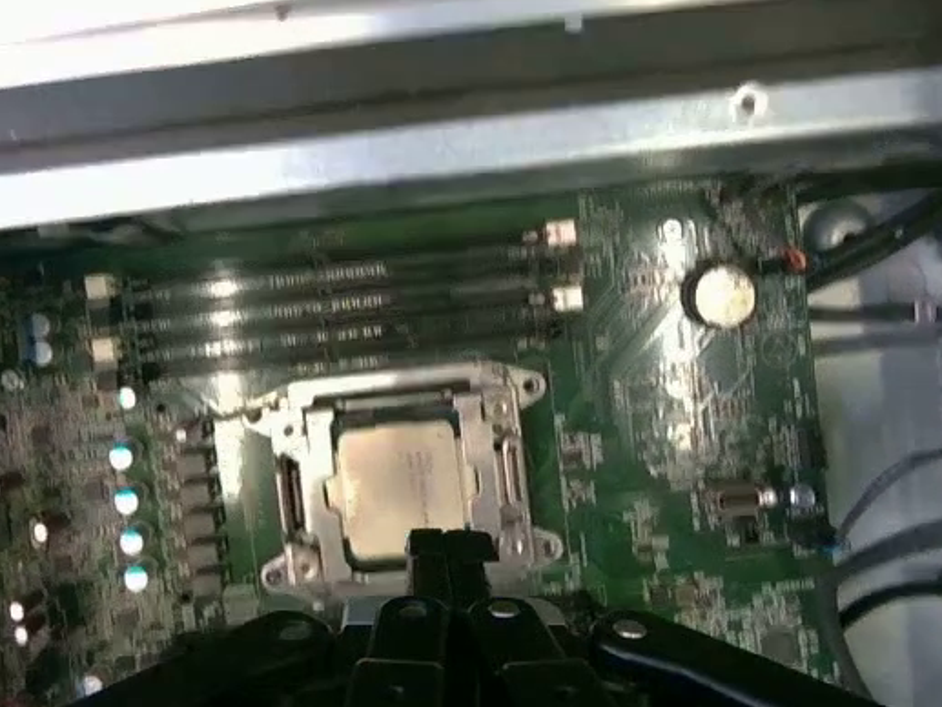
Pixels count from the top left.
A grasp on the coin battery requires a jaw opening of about 1.0 inches.
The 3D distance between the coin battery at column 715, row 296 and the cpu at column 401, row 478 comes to 4.8 inches.
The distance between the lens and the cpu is 9.5 inches.
